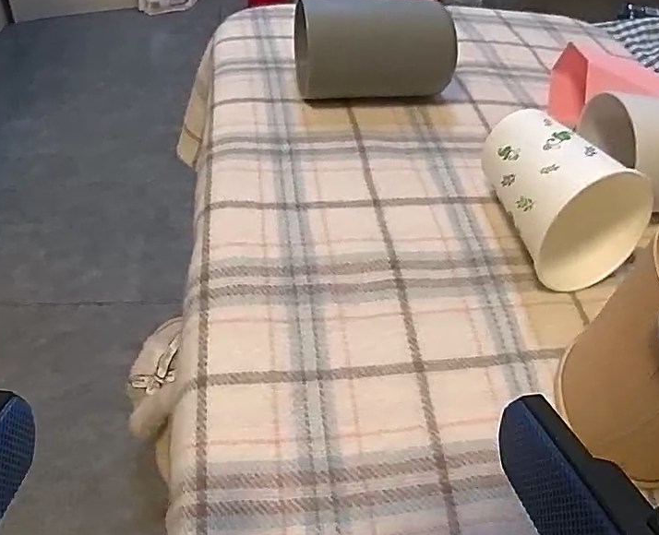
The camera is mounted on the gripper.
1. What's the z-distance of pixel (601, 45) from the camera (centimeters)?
About 47.8 centimeters from the camera.
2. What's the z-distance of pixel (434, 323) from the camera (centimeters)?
About 25.9 centimeters from the camera.
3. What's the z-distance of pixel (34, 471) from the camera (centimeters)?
About 66.9 centimeters from the camera.
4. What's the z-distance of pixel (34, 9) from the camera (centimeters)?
About 162.6 centimeters from the camera.
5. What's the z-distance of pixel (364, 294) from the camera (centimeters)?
About 26.7 centimeters from the camera.
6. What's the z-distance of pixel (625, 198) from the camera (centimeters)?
About 24.6 centimeters from the camera.
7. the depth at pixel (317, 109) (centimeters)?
The camera is 36.7 centimeters from pixel (317, 109).
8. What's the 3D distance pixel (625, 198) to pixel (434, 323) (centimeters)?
Estimated: 11.1 centimeters.
